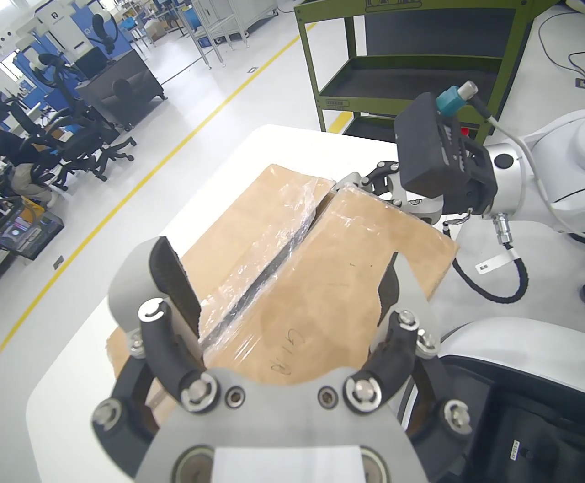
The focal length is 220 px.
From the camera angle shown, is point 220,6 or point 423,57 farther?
point 220,6

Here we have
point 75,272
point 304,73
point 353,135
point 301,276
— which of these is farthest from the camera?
point 304,73

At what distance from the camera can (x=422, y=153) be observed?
13.3cm

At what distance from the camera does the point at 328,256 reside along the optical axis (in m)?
0.198

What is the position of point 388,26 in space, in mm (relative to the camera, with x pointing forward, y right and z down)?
(1024, 531, -1098)

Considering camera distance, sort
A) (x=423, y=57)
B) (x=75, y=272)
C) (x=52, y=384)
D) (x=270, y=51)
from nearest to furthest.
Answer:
(x=52, y=384) → (x=423, y=57) → (x=75, y=272) → (x=270, y=51)

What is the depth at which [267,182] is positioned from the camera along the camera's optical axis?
277mm

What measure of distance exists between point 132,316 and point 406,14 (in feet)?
5.036

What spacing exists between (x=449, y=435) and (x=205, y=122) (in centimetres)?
266.4

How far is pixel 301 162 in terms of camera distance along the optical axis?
0.536 meters

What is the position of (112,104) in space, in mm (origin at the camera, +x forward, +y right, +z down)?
(2511, -2094, -1697)

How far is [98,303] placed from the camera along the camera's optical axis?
1.436 meters

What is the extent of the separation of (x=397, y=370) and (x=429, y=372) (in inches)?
0.76

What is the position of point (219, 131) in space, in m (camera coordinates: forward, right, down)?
(2.052, -0.614, -1.067)

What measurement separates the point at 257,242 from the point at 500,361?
1.978 feet

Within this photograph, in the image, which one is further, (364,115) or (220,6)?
(220,6)

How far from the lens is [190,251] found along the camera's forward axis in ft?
0.869

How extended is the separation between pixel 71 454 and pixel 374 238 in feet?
2.143

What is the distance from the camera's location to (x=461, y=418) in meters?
0.060

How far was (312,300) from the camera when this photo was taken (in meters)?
0.184

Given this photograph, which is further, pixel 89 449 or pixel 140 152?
pixel 140 152

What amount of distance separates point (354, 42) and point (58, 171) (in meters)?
3.474

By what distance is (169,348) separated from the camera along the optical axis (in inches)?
2.74
